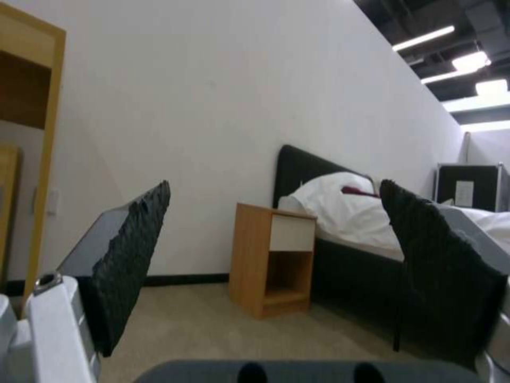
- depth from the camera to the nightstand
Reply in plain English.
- About 5.5ft.
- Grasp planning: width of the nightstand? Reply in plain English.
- About 1.6ft.
